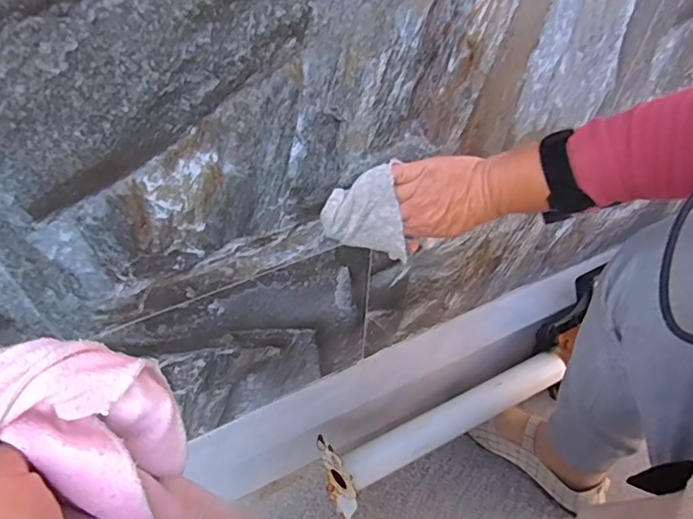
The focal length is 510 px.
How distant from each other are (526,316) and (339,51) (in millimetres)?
579

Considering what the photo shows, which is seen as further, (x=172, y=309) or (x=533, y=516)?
(x=533, y=516)

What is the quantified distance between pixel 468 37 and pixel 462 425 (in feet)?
1.646

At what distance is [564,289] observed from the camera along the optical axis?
0.844 metres

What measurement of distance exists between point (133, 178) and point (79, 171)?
0.034 metres

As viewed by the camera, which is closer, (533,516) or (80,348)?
(80,348)

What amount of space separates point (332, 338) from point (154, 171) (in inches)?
14.09

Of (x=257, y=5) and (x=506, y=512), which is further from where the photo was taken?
(x=506, y=512)

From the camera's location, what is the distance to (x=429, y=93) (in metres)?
0.429

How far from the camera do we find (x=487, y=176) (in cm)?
45.5

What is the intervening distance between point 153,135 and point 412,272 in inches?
14.70

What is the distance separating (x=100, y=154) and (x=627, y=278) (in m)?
0.455

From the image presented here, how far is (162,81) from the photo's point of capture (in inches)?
12.37

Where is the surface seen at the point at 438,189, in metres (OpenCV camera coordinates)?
(0.082, -0.062, 0.457)

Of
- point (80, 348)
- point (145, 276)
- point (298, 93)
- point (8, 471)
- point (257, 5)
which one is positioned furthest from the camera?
point (145, 276)

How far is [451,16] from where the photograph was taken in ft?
1.265

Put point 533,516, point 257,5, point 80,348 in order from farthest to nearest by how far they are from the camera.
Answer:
1. point 533,516
2. point 257,5
3. point 80,348

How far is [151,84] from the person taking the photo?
0.312 m

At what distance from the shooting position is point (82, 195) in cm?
34.1

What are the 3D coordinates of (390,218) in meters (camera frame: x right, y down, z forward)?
(0.041, -0.037, 0.473)

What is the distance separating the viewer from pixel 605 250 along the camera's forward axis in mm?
855

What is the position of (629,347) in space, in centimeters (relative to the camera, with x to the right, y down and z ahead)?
(26.5, 8.3, 48.0)

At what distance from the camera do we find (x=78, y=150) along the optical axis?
0.318m
